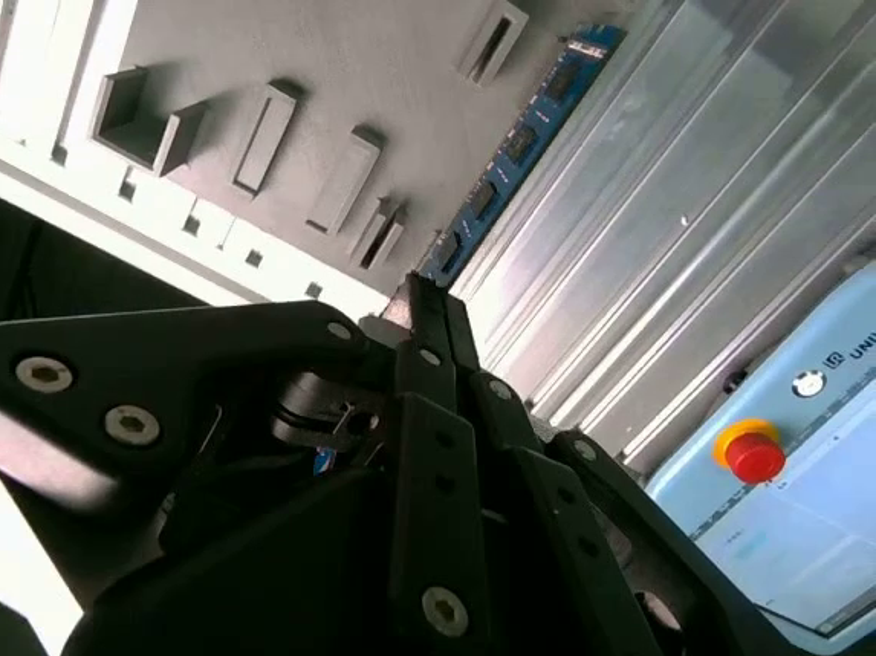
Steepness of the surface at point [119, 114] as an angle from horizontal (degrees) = 88
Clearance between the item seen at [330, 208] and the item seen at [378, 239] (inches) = 0.4
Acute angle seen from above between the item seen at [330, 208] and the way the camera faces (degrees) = 34
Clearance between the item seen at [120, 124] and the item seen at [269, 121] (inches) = 0.8
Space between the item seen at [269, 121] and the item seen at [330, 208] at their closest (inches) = 1.1
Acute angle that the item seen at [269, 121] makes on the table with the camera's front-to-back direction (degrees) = 33
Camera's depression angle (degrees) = 63
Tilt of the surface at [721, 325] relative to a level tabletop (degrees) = 0
